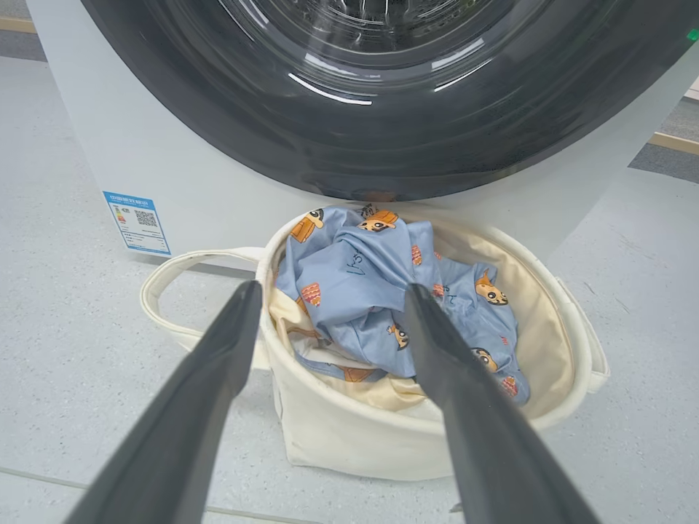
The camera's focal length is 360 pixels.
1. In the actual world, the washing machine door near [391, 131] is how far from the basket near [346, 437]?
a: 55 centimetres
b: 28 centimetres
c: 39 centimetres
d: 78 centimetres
b
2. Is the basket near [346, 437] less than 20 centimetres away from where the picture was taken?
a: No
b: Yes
a
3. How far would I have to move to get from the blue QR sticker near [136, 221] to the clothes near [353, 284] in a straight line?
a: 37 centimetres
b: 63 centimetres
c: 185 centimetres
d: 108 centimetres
a
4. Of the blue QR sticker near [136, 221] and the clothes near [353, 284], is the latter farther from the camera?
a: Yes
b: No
b
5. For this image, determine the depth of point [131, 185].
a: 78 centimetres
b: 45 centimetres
b
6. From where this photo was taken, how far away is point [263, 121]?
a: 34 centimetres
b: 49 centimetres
a
